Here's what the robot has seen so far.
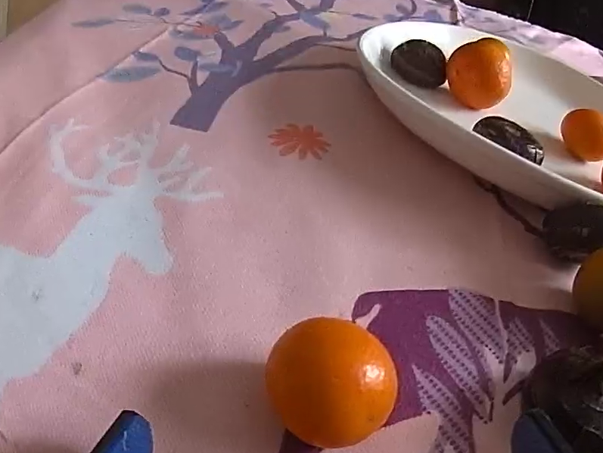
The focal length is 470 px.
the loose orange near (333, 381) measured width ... 3.5 centimetres
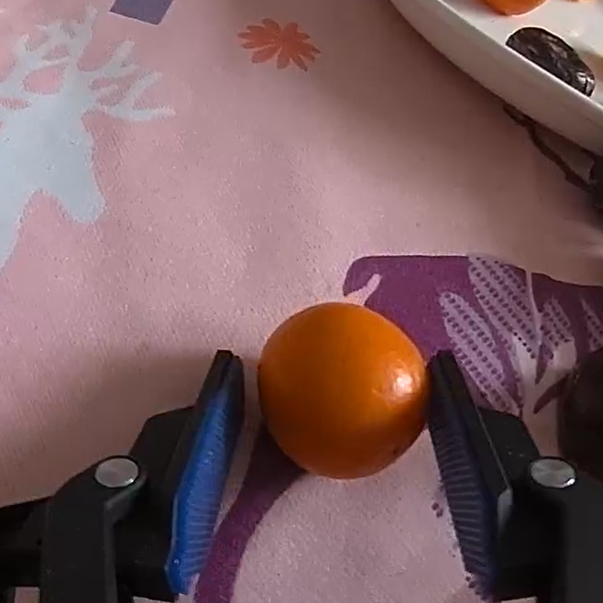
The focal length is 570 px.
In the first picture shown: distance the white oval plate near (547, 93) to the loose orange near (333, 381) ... 35.2 centimetres
